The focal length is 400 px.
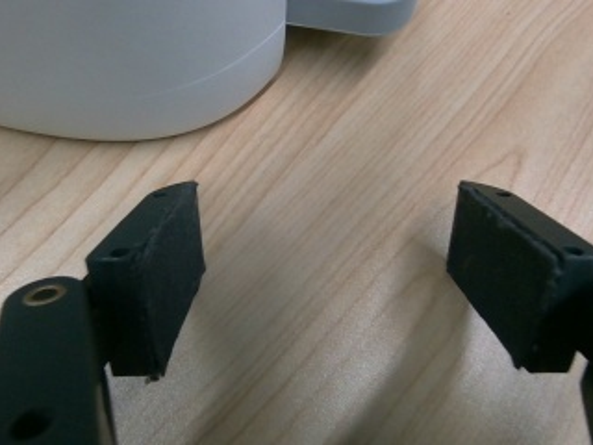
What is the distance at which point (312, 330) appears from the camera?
3.86 inches

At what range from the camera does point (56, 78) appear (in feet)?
0.315

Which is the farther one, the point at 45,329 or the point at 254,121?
the point at 254,121

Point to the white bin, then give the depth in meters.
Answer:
(95, 63), 0.092 meters

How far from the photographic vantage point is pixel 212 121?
0.119 meters

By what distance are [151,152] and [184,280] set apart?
0.052 meters

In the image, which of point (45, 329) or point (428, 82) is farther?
point (428, 82)

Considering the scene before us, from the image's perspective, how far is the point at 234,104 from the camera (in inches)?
4.68

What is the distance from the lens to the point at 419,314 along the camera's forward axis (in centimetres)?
10.0

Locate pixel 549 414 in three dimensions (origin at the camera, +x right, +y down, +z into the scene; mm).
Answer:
(57, 44, 90)

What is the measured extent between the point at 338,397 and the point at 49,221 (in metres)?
0.089

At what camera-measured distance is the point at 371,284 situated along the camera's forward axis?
10.3cm

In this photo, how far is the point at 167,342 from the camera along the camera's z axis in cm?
7.7

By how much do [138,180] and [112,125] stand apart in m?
0.016

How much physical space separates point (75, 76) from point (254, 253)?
0.061m

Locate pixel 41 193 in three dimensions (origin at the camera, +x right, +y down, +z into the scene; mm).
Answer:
(-72, -8, 114)

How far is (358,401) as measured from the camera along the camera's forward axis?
0.300 ft

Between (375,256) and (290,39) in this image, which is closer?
(375,256)
